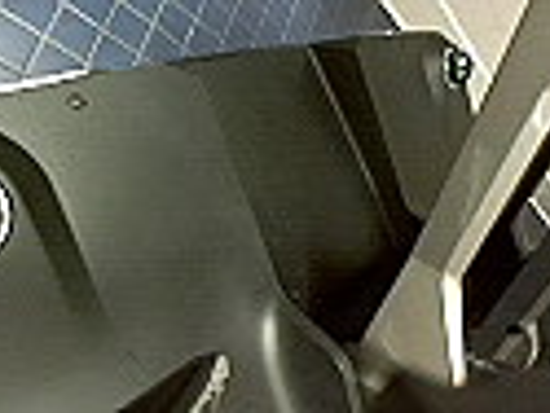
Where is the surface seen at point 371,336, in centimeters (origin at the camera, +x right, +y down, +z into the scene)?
(7.0, 9.4, 28.3)

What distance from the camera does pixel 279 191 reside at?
0.373 meters

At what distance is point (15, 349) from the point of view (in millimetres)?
194

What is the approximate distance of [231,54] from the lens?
1.283 ft

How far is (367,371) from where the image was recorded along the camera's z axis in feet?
0.939

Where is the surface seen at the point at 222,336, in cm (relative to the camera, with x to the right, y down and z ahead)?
(-3.7, 9.1, 27.2)

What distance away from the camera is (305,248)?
374 millimetres

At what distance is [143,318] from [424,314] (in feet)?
0.586

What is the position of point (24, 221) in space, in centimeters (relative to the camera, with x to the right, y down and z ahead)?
(-13.0, 0.8, 20.1)

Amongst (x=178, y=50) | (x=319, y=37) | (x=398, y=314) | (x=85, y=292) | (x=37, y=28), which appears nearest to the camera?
(x=85, y=292)

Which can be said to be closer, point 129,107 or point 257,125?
point 129,107

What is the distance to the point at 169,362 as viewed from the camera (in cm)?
24.6

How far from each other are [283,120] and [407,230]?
17.9cm

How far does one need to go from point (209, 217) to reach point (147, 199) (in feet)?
0.153

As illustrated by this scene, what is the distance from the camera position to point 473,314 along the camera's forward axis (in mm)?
249

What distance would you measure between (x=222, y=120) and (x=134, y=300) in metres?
0.185

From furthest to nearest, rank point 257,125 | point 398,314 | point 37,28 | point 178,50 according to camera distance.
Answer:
point 178,50 > point 37,28 > point 257,125 > point 398,314

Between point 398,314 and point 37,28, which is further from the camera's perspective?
point 37,28

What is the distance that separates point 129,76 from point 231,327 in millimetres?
184

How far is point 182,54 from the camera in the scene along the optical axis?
57.5 cm

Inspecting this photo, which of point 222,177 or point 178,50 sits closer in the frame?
point 222,177

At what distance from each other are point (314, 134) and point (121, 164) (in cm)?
22.2

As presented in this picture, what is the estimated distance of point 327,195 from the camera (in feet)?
1.325
